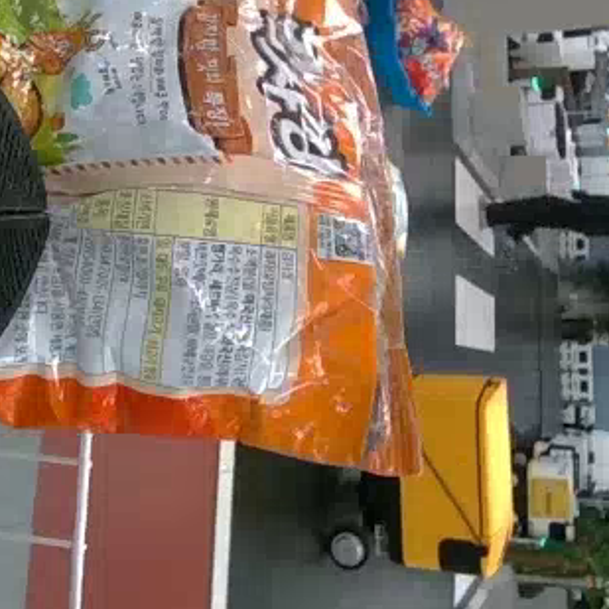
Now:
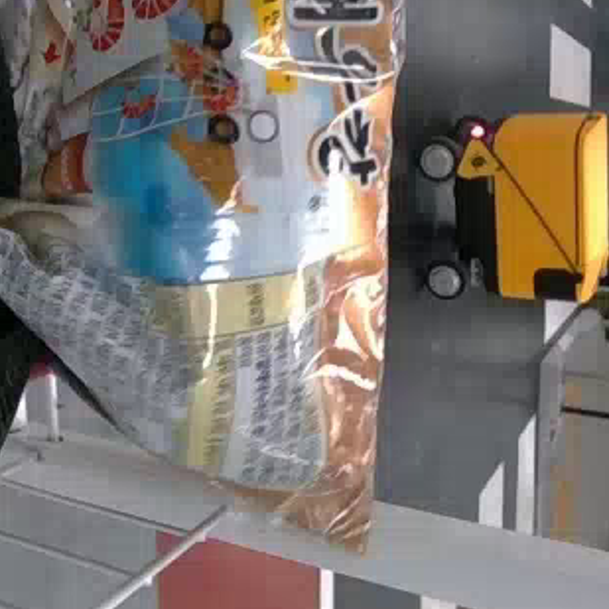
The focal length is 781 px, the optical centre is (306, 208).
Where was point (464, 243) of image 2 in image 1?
[368, 502]
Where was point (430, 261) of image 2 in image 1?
[333, 526]
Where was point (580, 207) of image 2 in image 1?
[483, 475]
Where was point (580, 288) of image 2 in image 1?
[485, 562]
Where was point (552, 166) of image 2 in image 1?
[455, 432]
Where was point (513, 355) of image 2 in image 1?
out of view
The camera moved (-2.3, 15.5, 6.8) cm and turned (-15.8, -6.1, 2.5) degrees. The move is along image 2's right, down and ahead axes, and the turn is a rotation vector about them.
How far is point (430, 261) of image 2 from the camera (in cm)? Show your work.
Match in image 1: (333, 526)
Lens distortion: small
Corrected for the turn = (333, 526) rotated by (15.8, 6.1, -2.5) degrees = (421, 294)
Shift in y = 294 - 261 = 33 px
Pixels from centre = 294 - 208 = 86 px
Depth = (focal length * move down - pixels from centre * move ahead) / shift = (781 * 15.5 - 86 * 6.8) / 33 = (12105.5 - 584.8) / 33 = 11520.7 / 33 = 349.1 cm
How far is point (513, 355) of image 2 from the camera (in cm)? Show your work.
Match in image 1: out of view, so can't triangulate
Estimated depth: about 473.2 cm
